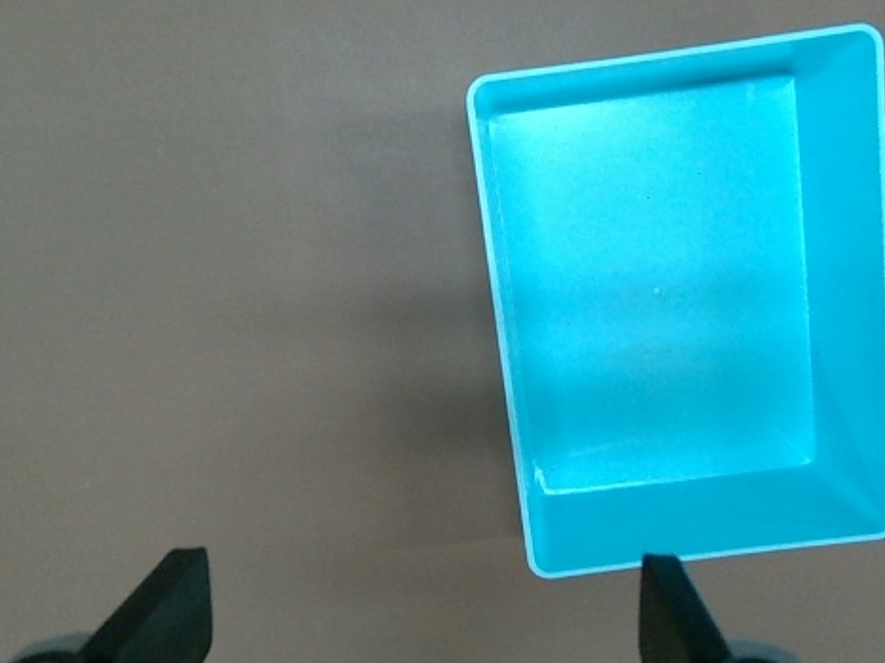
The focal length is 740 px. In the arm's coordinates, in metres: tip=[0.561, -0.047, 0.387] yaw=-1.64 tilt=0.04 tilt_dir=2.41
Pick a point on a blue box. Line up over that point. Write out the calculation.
Blue box: pixel (685, 203)
Going straight down, the gripper lands at: (473, 310)
Offset right in the image ≈ 0.153 m
Offset up in the image ≈ 0.077 m
Image right, in the arm's axes = (cos(yaw), sin(yaw)) = (cos(-1.64), sin(-1.64)) = (-0.069, -0.998)
Image up, in the arm's axes = (-sin(yaw), cos(yaw)) = (0.998, -0.069)
Move = offset right × image right + offset up × image up = 0.153 × (-0.069, -0.998) + 0.077 × (0.998, -0.069) = (0.066, -0.158) m
Goal = tip + move = (0.561, -0.047) + (0.066, -0.158) = (0.627, -0.205) m
Distance to move = √(0.066² + (-0.158)²) = 0.171 m
Already lined up (within 0.02 m)? 0.171 ≥ 0.02, so no
